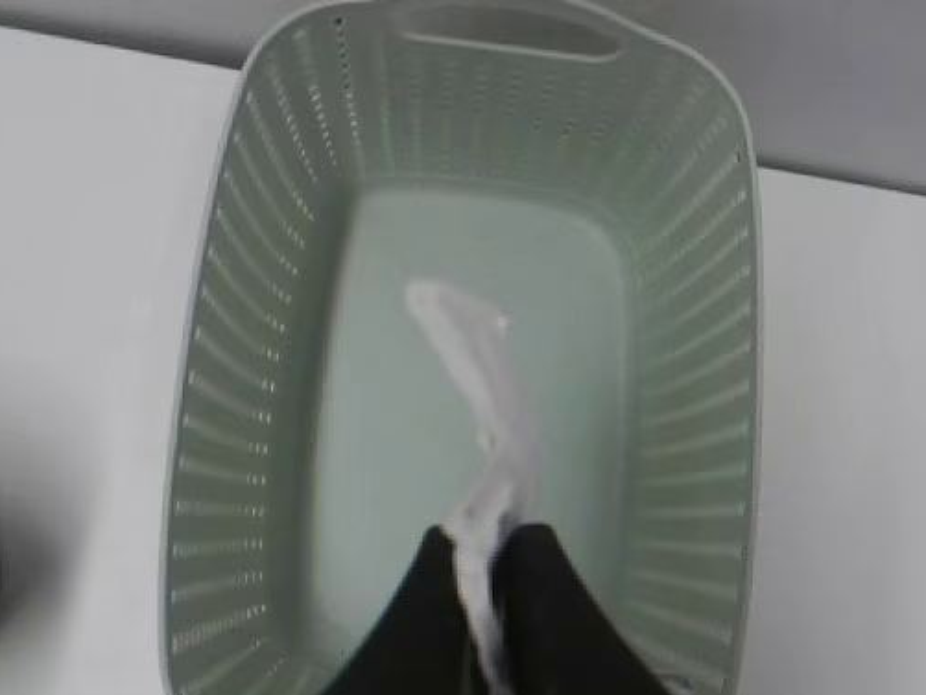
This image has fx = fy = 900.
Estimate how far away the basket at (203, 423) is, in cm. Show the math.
Physical span ≈ 16.4 cm
Edge pixels: (178, 384), (757, 384)
Span in the image = 757 - 178 = 579 px
Distance from the camera = focal length · physical span / span in the image = 900 · 16.4 / 579 = 25.5 cm
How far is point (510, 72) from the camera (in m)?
0.281
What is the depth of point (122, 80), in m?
0.331
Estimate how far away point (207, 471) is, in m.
0.257
